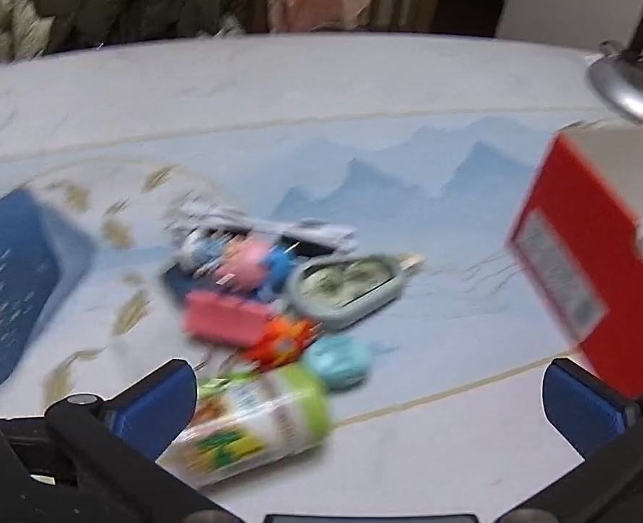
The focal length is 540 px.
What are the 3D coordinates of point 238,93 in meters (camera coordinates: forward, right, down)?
(0.518, -0.084, -0.165)

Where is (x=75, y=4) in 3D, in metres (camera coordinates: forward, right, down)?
(1.037, -0.567, -0.564)

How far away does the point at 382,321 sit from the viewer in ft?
1.163

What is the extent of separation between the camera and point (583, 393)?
0.358ft

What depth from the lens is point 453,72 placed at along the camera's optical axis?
60.3 cm

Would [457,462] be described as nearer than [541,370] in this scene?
Yes

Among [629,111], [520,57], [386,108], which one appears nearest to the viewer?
[386,108]

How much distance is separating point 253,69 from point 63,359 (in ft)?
1.214

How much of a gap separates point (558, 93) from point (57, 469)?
67.6 cm

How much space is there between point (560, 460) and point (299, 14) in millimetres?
1058

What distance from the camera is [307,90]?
53.6 cm

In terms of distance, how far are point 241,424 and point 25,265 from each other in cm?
21.3

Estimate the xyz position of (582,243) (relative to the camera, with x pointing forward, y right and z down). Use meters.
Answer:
(0.330, 0.172, -0.011)

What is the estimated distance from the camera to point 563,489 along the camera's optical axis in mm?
66

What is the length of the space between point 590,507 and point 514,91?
61.7cm

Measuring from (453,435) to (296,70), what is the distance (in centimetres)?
41.5

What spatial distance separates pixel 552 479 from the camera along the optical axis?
28.5cm

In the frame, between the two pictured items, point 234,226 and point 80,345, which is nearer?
point 80,345

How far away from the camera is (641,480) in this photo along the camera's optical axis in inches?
2.69

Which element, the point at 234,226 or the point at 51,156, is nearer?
the point at 234,226

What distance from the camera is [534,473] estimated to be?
0.287m

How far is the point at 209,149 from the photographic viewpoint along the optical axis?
456 mm

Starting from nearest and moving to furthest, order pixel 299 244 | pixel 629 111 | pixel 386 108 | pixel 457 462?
pixel 457 462 < pixel 299 244 < pixel 386 108 < pixel 629 111
